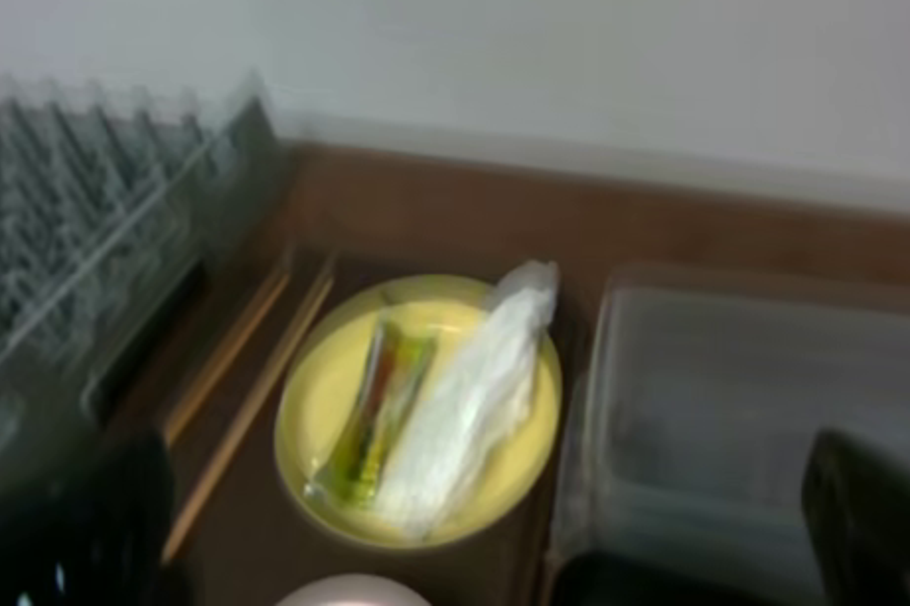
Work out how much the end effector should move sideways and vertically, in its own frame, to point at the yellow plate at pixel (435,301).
3.7cm left, 17.5cm down
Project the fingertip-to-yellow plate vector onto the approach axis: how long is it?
about 36.7cm
